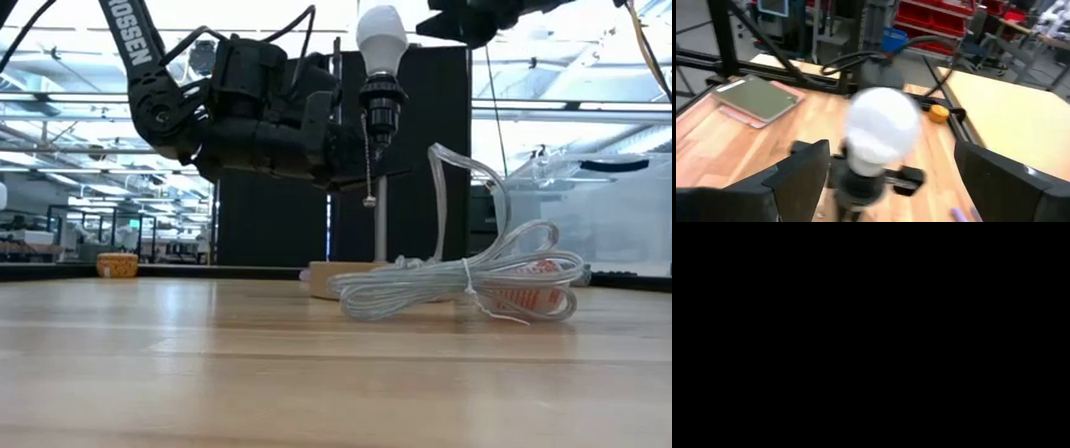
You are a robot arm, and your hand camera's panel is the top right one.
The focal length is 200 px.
Query: What's the hand-relative offset to the socket seen at (x=861, y=185)? Answer in a sentence.
Result: The gripper-frame move from the fingertips to the socket seen at (x=861, y=185) is 2.2 centimeters left, 7.3 centimeters down and 5.1 centimeters forward.
Query: Depth reading at the lightbulb seen at (x=882, y=132)? Answer in a sentence.
Result: The camera depth at the lightbulb seen at (x=882, y=132) is 13.4 centimeters.
Query: Where does the lightbulb seen at (x=882, y=132) sit laterally compared with the fingertips? Answer in a sentence.
Result: The left-right offset of the lightbulb seen at (x=882, y=132) with respect to the end effector is 0.5 centimeters left.
